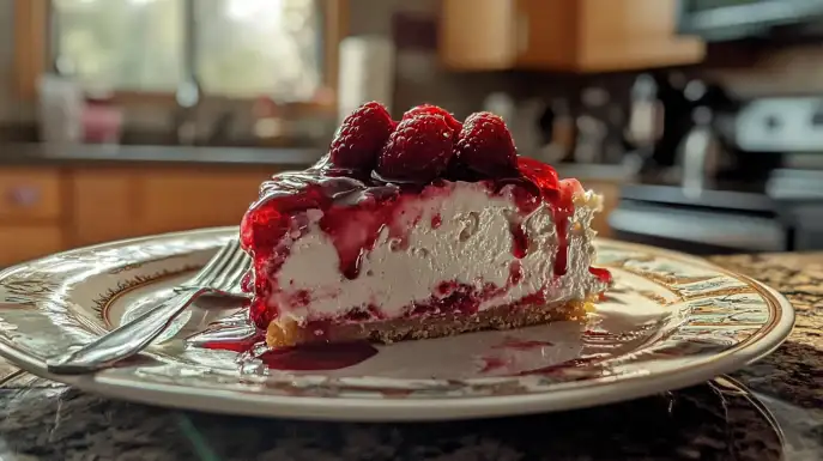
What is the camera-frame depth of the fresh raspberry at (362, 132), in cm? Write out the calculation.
Edge pixels: (377, 102), (342, 169)
Actual size parallel to the image plane ≈ 2.3 cm
Size in the image = √((377 - 342)² + (169 - 102)²) = 76 px
Focal length ≈ 1190 px
Distance from the camera = focal length × actual size / size in the image = 1190 × 2.3 / 76 = 36.0 cm
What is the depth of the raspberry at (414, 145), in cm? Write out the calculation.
Edge pixels: (381, 151), (453, 150)
Actual size parallel to the image plane ≈ 2.1 cm
Size in the image = √((453 - 381)² + (151 - 150)²) = 72 px
Distance from the camera = focal length × actual size / size in the image = 1190 × 2.1 / 72 = 34.7 cm
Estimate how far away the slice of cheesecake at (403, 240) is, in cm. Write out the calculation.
Edge pixels: (240, 230), (601, 207)
Actual size parallel to the image plane ≈ 10.8 cm
Size in the image = √((601 - 240)² + (230 - 207)²) = 362 px
Distance from the camera = focal length × actual size / size in the image = 1190 × 10.8 / 362 = 35.5 cm
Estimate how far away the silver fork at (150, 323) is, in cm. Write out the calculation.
Edge pixels: (54, 373), (242, 248)
Actual size parallel to the image plane ≈ 5.4 cm
Size in the image = √((242 - 54)² + (373 - 248)²) = 226 px
Distance from the camera = focal length × actual size / size in the image = 1190 × 5.4 / 226 = 28.4 cm
